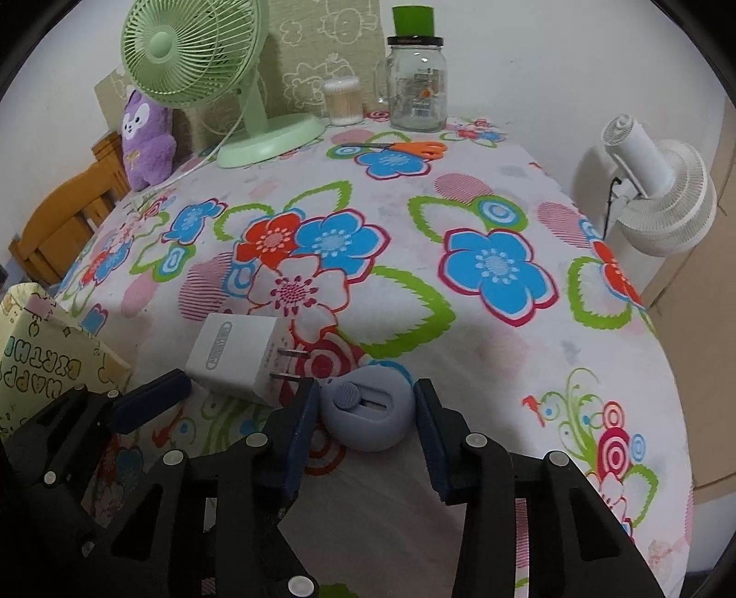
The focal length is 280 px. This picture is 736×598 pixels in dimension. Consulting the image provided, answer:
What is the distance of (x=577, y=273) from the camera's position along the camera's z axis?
157mm

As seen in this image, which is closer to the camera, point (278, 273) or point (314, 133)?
point (278, 273)

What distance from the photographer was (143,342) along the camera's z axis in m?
0.16

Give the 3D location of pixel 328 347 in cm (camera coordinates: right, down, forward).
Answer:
(-1.9, 1.7, 14.5)

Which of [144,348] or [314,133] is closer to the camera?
[144,348]

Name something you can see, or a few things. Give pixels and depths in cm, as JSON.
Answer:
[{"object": "white charger", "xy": [235, 359], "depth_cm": 11.9}, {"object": "worktop", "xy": [483, 368], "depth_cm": 12.9}, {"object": "lilac oval cutter", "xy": [366, 414], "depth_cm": 10.8}]

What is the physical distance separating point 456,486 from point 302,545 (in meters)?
0.08

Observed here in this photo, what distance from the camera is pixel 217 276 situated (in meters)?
0.19

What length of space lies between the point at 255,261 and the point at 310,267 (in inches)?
1.79

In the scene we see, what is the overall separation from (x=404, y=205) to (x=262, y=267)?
11.8 centimetres

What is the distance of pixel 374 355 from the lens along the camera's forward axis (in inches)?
5.52

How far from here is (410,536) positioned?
0.293 ft

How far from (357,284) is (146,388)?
134 mm

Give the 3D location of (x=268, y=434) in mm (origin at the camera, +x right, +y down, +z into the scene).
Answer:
(-31, 38, 82)

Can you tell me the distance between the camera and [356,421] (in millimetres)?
107

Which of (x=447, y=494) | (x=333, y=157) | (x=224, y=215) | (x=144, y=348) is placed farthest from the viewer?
(x=333, y=157)

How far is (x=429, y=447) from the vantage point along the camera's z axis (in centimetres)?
8.7

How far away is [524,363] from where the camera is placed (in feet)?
0.42
